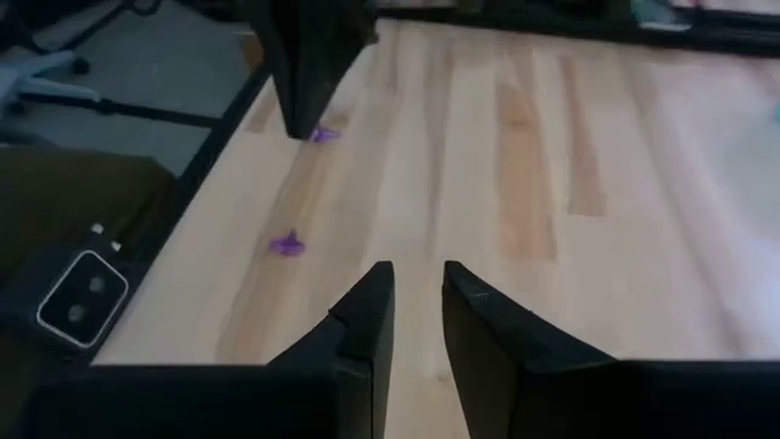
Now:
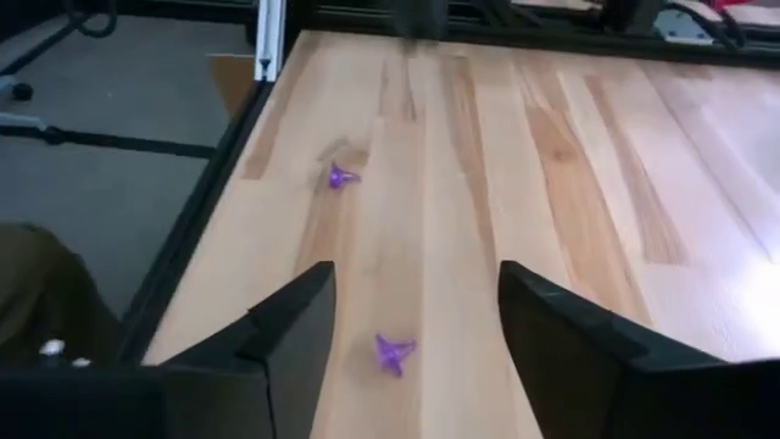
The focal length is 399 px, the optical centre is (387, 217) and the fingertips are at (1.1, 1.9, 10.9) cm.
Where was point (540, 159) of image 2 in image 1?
[498, 128]
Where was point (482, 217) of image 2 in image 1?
[434, 170]
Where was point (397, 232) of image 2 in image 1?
[360, 181]
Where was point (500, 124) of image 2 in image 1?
[469, 98]
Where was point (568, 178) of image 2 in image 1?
[519, 144]
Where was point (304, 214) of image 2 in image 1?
[290, 159]
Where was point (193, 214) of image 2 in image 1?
[202, 162]
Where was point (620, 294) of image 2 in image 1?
[538, 237]
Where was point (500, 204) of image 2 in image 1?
[452, 165]
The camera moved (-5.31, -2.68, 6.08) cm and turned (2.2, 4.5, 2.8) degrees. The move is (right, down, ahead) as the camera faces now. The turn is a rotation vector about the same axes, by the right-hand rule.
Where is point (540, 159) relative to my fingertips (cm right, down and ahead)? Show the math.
Same point in image 1: (498, 128)
Lens distortion: small
Without the rotation = (498, 128) rotated by (-2.2, -4.5, -2.8) degrees = (460, 141)
Shift in x = 460 - 540 = -80 px
Pixels from centre = 460 - 387 = 73 px
Depth = (focal length * move right - pixels from centre * move ahead) / shift = (399 * (-5.31) - 73 * 6.08) / (-80) = (-2118.69 - 443.84) / (-80) = -2562.53 / (-80) = 32.0 cm
Right of the camera = (x - centre x) * depth / focal length = (540 - 387) * 32.0 / 399 = 12.3 cm
Down from the camera = (y - centre y) * depth / focal length = (159 - 217) * 32.0 / 399 = -4.7 cm
Offset = (right, down, depth) - fingertips = (12.3, -4.7, 32.0) - (1.1, 1.9, 10.9) = (11.2, -6.6, 21.1) cm
Would the fingertips close on that exact spot? no
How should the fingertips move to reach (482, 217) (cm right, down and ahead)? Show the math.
Same point in image 1: (434, 170)
Lens distortion: small
Without the rotation = (434, 170) rotated by (-2.2, -4.5, -2.8) degrees = (400, 184)
Shift in x = 400 - 482 = -82 px
Pixels from centre = 400 - 387 = 13 px
Depth = (focal length * move right - pixels from centre * move ahead) / shift = (399 * (-5.31) - 13 * 6.08) / (-82) = (-2118.69 - 79.04) / (-82) = -2197.73 / (-82) = 26.8 cm
Right of the camera = (x - centre x) * depth / focal length = (482 - 387) * 26.8 / 399 = 6.4 cm
Down from the camera = (y - centre y) * depth / focal length = (217 - 217) * 26.8 / 399 = 0.0 cm
Offset = (right, down, depth) - fingertips = (6.4, 0.0, 26.8) - (1.1, 1.9, 10.9) = (5.3, -1.9, 15.9) cm
Would the fingertips close on that exact spot? no
